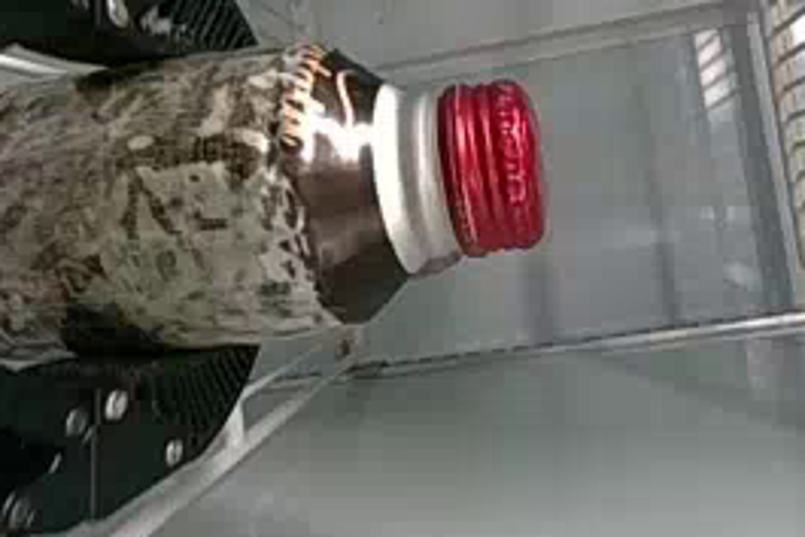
The red cap, length end to end, in millimetres? 35 millimetres
the red cap, width
(Unit: millimetres) 20 millimetres
What is the depth value of the red-capped bottle, in millimetres? 133 millimetres
Tell me how far into the scene the red cap sits, measured from the camera. (Unit: millimetres) 136 millimetres
